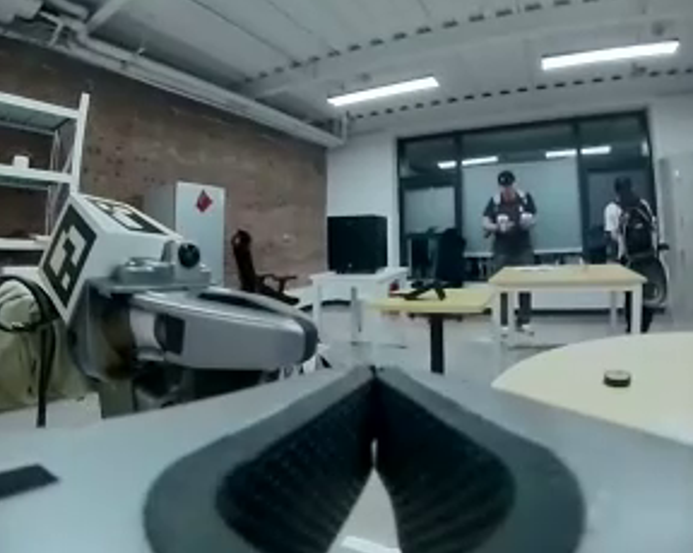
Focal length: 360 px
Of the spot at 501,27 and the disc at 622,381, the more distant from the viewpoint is the spot at 501,27.
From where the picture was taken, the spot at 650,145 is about 3.3 meters away.
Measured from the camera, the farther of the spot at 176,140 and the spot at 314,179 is the spot at 314,179.
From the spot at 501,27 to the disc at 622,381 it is 2.8 meters.
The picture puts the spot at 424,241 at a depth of 5.0 meters.
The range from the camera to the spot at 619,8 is 1.8 meters.
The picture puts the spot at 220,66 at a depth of 3.3 meters.
